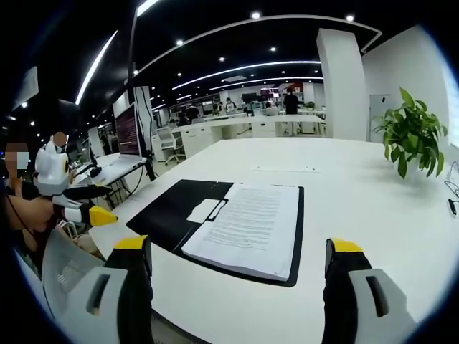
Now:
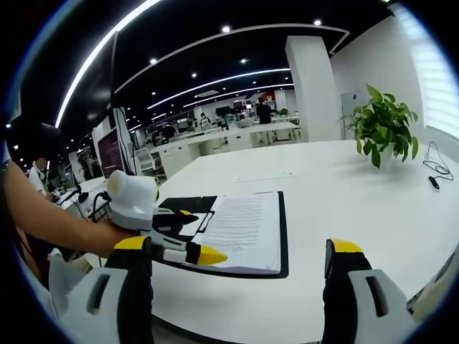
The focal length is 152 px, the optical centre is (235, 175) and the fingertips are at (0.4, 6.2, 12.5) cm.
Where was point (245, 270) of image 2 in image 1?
[251, 272]
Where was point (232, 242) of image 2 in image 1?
[242, 237]
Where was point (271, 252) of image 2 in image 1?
[282, 255]
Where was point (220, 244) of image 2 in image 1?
[229, 237]
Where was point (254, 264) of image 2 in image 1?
[262, 267]
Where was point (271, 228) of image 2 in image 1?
[286, 227]
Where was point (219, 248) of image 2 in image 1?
[227, 242]
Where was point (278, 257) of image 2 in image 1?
[289, 262]
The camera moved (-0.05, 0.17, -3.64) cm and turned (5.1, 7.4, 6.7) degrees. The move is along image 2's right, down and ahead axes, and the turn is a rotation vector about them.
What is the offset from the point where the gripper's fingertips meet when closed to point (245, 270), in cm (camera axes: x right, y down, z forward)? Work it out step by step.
In image 1: (251, 272)
Lens distortion: significant, but it mostly cancels in the depth
With the camera's turn undone = (251, 272) rotated by (-5.1, -7.4, -6.7) degrees = (244, 289)
Shift in y = 289 - 270 = 19 px
Pixels from centre = 289 - 175 = 114 px
Depth = (focal length * move down - pixels from centre * move ahead) / shift = (152 * 0.17 - 114 * (-3.64)) / 19 = (25.84 - (-414.96)) / 19 = 440.8 / 19 = 23.2 cm
Right of the camera ≈ 1.7 cm
Down from the camera ≈ 17.0 cm
From the fingertips = (right, down, depth) - fingertips = (1.7, 17.0, 23.2) - (0.4, 6.2, 12.5) = (1.3, 10.8, 10.7) cm
Between the fingers? no
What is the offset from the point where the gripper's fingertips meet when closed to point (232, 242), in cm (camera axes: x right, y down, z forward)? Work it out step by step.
In image 1: (242, 237)
Lens distortion: too large to triangulate
Depth by eye ≈ 31.4 cm
Right of the camera ≈ -0.6 cm
Down from the camera ≈ 15.0 cm
From the fingertips = (right, down, depth) - fingertips = (-0.6, 15.0, 31.4) - (0.4, 6.2, 12.5) = (-1.0, 8.8, 18.9) cm
Between the fingers? no
